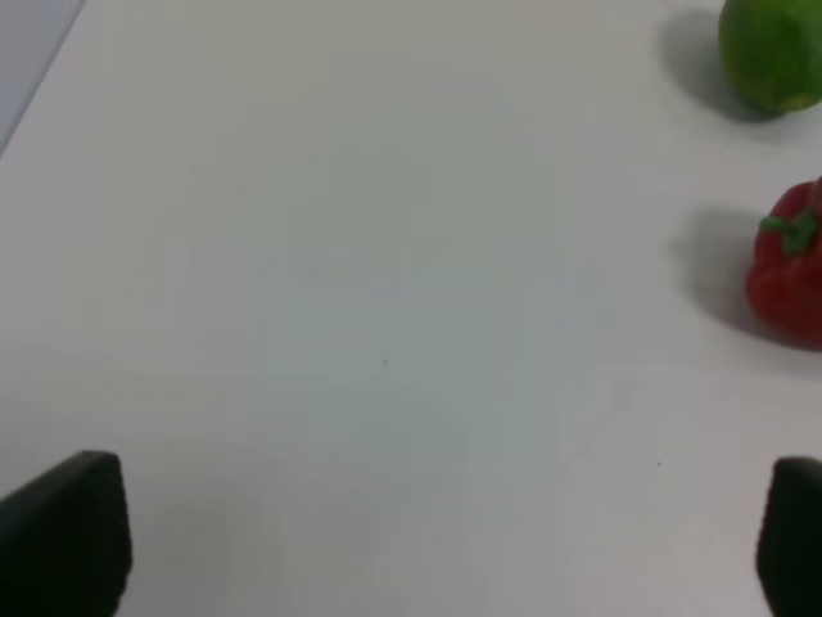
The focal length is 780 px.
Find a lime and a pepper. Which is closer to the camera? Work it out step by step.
Lime: at (771, 54), depth: about 42.6 cm
Pepper: at (790, 264), depth: about 37.4 cm
Compare the depths: 37.4 < 42.6
Closer to the camera: pepper
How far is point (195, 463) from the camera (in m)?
0.360
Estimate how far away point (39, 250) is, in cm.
41.2
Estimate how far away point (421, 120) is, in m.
0.471
